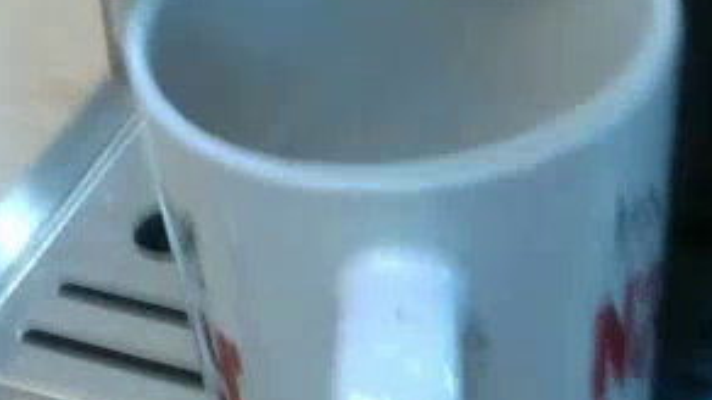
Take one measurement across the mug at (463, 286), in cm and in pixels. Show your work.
True size ~ 7.4 cm
Edges: (202, 352), (663, 237)
Apparent size = sqrt((663 - 202)**2 + (352 - 237)**2) = 475 px
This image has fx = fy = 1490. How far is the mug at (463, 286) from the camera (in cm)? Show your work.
Depth = focal length * true size / apparent size = 1490 * 7.4 / 475 = 23.2 cm
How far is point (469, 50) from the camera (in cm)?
24.8
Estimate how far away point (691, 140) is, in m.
0.33
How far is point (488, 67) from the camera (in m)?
0.25
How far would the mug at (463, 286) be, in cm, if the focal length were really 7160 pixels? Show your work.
Depth = focal length * true size / apparent size = 7160 * 7.4 / 475 = 111.5 cm
